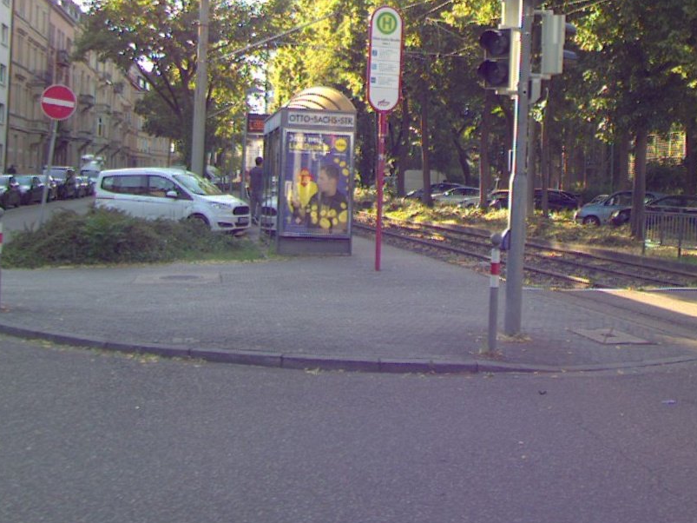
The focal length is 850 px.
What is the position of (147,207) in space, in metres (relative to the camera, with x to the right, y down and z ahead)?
(-4.93, -1.30, 21.04)

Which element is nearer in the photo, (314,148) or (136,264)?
(136,264)

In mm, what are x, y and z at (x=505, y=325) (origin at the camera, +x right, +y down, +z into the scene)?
(1470, 563, 8064)

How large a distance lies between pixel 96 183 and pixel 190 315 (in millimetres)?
14376

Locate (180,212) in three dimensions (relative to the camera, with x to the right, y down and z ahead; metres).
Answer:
(-3.74, -1.07, 19.11)

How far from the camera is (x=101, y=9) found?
34883 mm

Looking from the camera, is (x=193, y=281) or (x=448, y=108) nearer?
(x=193, y=281)

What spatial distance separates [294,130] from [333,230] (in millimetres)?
1883

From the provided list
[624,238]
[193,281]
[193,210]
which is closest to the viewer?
[193,281]

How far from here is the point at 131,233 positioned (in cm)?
1457

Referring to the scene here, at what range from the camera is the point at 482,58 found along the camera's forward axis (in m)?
7.72

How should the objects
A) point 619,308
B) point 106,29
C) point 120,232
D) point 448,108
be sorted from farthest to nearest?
point 448,108 > point 106,29 > point 120,232 > point 619,308

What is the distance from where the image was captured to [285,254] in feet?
47.1

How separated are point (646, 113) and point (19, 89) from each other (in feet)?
183

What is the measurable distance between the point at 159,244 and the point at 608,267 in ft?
27.6

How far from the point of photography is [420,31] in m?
30.9

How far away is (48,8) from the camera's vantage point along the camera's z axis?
75.3m

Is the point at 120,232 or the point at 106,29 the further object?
the point at 106,29

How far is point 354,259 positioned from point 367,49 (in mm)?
3205

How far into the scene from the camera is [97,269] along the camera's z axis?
1231 cm

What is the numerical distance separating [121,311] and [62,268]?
13.1 ft

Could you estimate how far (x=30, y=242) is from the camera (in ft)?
45.9

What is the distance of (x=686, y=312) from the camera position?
985cm
